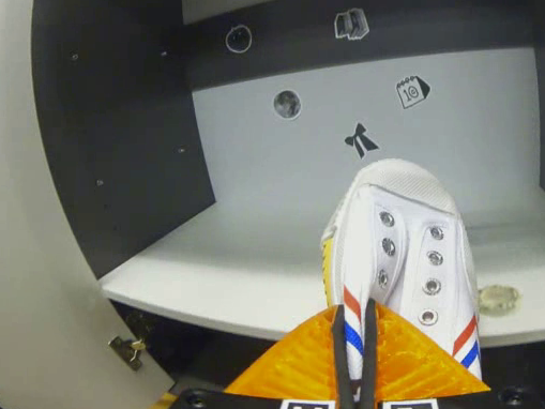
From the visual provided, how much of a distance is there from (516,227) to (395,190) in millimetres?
230

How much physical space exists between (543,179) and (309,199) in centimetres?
32.7

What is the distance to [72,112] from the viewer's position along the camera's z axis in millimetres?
320

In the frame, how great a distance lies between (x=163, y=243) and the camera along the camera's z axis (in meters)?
0.435

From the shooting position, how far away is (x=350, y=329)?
4.79 inches

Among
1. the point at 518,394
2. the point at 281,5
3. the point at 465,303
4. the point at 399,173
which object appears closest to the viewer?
the point at 518,394

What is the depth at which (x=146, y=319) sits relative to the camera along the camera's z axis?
15.45 inches

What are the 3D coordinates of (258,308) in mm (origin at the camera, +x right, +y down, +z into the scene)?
(-15, 99, 276)

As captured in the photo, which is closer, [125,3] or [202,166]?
[125,3]

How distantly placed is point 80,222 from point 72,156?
3.07 inches

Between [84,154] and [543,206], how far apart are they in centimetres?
53.1

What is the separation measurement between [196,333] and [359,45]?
0.501 m

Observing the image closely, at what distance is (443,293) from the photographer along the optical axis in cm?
14.0

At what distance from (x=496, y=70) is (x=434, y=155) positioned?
151 millimetres

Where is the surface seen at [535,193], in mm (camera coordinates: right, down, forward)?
(331, -6, 342)

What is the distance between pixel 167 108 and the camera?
0.459 m

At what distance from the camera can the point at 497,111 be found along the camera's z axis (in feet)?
1.109

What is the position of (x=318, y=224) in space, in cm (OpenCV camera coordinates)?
(5.6, 2.8, 42.3)

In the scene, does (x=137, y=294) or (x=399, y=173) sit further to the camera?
(x=137, y=294)

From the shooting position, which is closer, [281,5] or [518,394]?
[518,394]

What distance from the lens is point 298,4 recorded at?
0.379 m

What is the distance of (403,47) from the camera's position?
352 mm

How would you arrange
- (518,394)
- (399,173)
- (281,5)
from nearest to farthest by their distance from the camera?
(518,394) < (399,173) < (281,5)
